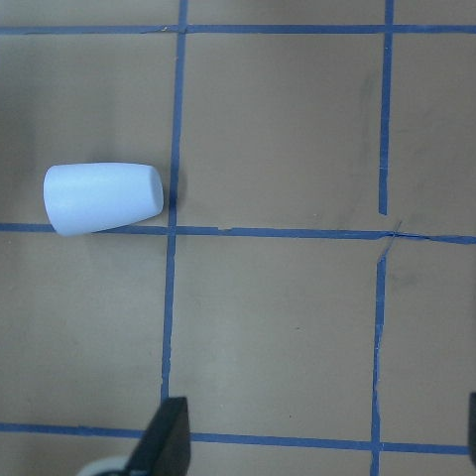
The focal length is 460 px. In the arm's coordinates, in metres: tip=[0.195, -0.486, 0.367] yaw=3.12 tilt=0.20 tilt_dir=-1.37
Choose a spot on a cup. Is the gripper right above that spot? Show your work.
Cup: pixel (89, 197)
Spot straight below the gripper: (320, 317)
Gap right in the image: about -0.233 m
Gap up in the image: about 0.133 m
Image right, in the arm's axes = (cos(yaw), sin(yaw)) = (cos(3.12), sin(3.12)) = (-1.000, 0.022)
Image up, in the arm's axes = (-sin(yaw), cos(yaw)) = (-0.022, -1.000)
Move = gap right * image right + gap up * image up = -0.233 * (-1.000, 0.022) + 0.133 * (-0.022, -1.000) = (0.230, -0.138) m
Target = tip + move = (0.195, -0.486) + (0.230, -0.138) = (0.425, -0.624) m
Distance to move = sqrt(0.230^2 + (-0.138)^2) = 0.268 m
Lined up (within 0.02 m)? 0.268 >= 0.02, so no
